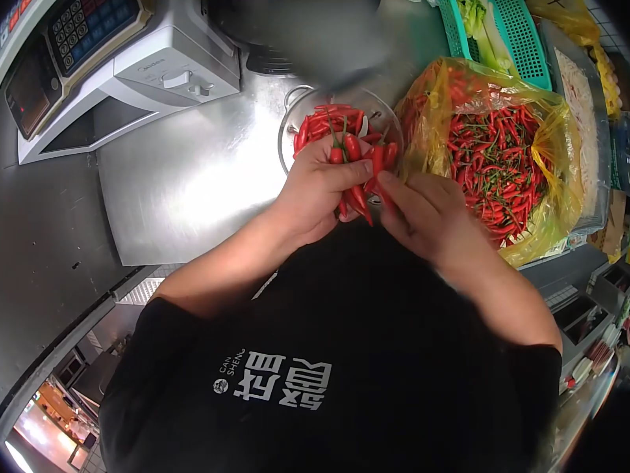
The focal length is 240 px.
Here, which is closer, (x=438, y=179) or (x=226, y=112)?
(x=438, y=179)

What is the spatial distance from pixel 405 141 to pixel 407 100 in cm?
7.4

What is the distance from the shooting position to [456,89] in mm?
272

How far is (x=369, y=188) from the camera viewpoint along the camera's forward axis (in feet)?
0.755

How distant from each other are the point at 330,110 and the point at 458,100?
0.676ft

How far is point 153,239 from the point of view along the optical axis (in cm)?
47.4

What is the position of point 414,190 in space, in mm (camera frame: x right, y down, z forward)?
(84, -39, 189)

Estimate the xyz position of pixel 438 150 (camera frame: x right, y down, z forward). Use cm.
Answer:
(16.8, -11.4, 28.0)

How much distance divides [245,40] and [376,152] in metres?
0.205

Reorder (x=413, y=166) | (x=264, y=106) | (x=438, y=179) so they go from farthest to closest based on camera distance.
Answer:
(x=264, y=106), (x=413, y=166), (x=438, y=179)

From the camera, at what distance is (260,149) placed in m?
0.413

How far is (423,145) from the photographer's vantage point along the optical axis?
0.277 metres

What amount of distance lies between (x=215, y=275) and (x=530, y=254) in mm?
553

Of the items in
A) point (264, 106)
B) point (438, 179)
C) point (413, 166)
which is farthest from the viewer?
point (264, 106)

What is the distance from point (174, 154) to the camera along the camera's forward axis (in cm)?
41.8

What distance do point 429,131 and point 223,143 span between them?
14.00 inches

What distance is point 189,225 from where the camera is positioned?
0.469 meters

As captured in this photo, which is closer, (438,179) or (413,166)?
(438,179)

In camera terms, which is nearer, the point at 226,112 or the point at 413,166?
the point at 413,166

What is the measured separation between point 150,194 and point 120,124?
18.3 cm

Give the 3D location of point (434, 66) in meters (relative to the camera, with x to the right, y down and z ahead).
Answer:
(0.188, -0.262, 0.271)

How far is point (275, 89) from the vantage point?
0.378m

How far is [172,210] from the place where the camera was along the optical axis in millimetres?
455
